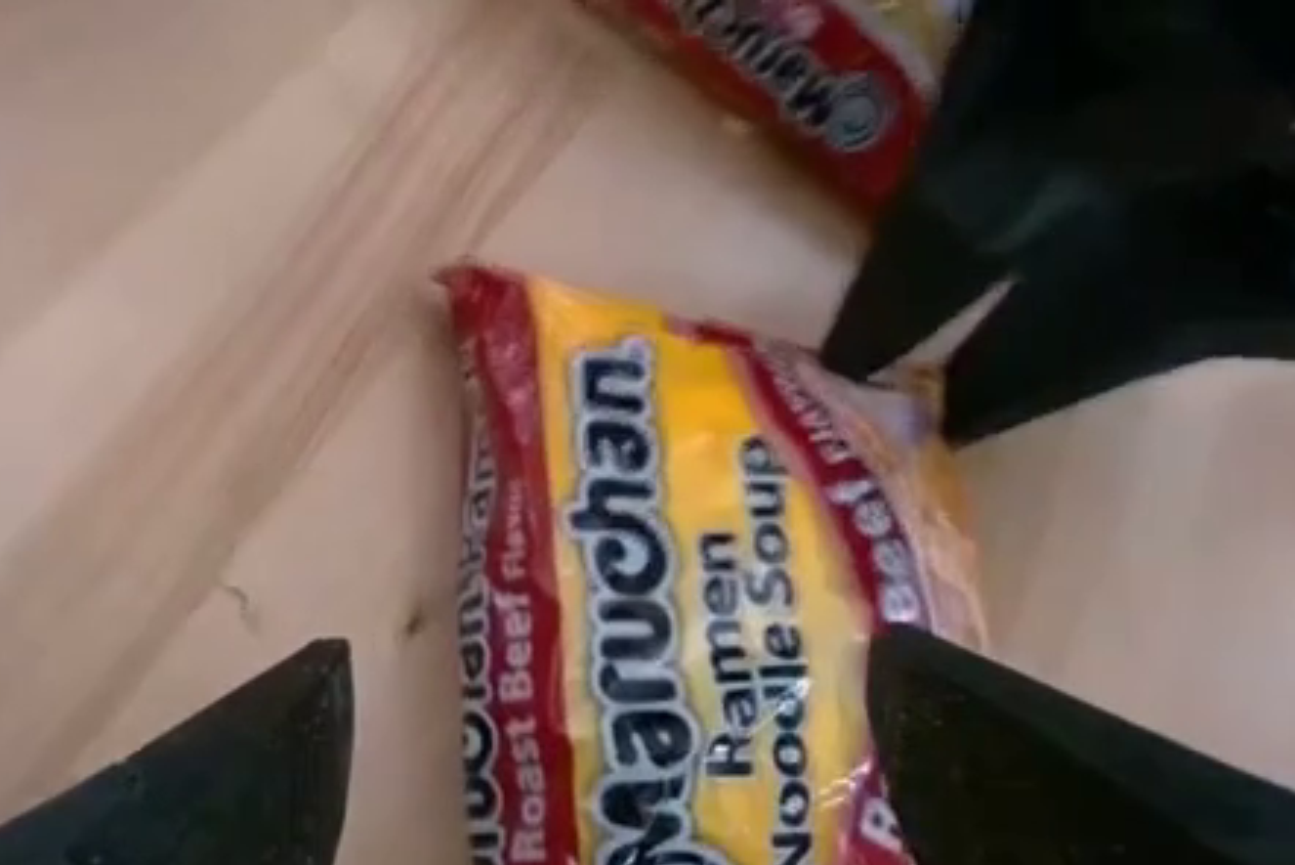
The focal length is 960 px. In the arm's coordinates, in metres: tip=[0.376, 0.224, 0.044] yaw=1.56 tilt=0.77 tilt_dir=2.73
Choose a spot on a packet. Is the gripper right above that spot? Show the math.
Packet: at (713, 488)
Spot straight below the gripper: (483, 737)
Gap right in the image ≈ 0.037 m
Gap up in the image ≈ 0.042 m
Image right, in the arm's axes = (cos(yaw), sin(yaw)) = (cos(1.56), sin(1.56)) = (0.011, 1.000)
Image up, in the arm's axes = (-sin(yaw), cos(yaw)) = (-1.000, 0.011)
Move = gap right × image right + gap up × image up = 0.037 × (0.011, 1.000) + 0.042 × (-1.000, 0.011) = (-0.042, 0.037) m
New position = tip + move = (0.376, 0.224) + (-0.042, 0.037) = (0.334, 0.261) m
Length of the move = √((-0.042)² + 0.037²) = 0.056 m
Lined up (within 0.02 m)? 0.056 ≥ 0.02, so no
